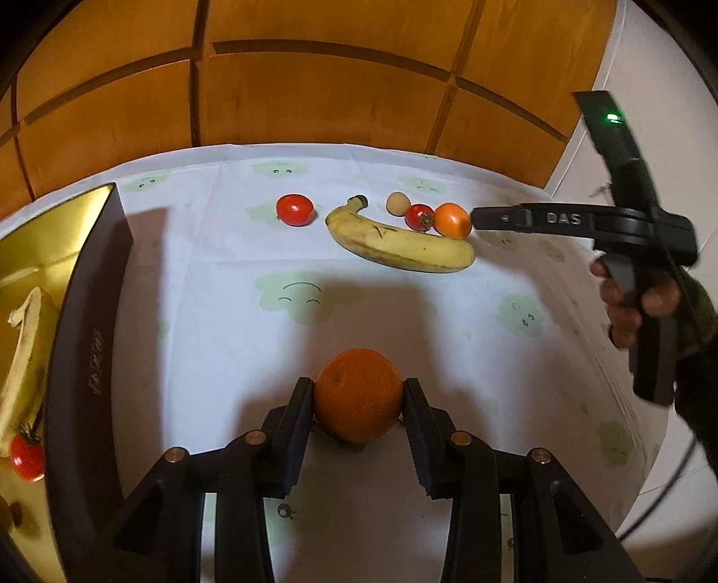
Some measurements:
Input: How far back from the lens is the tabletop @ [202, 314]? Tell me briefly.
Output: 14.7cm from the camera.
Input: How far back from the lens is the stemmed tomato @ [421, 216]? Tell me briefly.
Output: 23.7cm from the camera.
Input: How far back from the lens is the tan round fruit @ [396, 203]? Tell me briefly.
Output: 24.9cm from the camera.
